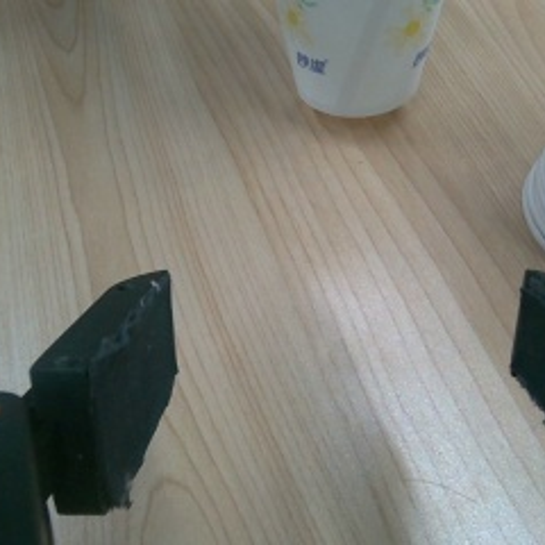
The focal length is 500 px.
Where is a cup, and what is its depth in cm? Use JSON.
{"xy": [357, 39], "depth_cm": 17.4}
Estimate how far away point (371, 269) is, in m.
0.182
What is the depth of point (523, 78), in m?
0.234
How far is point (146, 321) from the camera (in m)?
0.084
